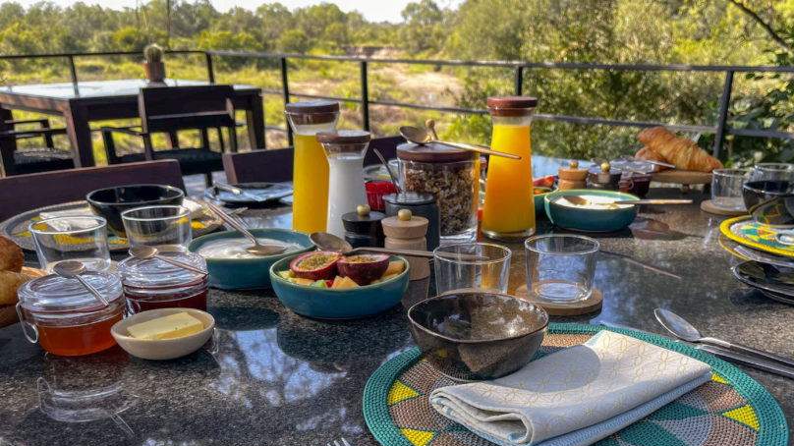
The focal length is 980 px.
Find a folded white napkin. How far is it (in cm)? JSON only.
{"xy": [571, 395], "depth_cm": 78.6}
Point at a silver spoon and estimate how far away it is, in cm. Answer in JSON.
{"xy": [698, 337], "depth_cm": 96.9}
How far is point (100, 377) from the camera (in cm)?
90.6
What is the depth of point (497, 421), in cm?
76.0
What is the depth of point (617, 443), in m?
0.76
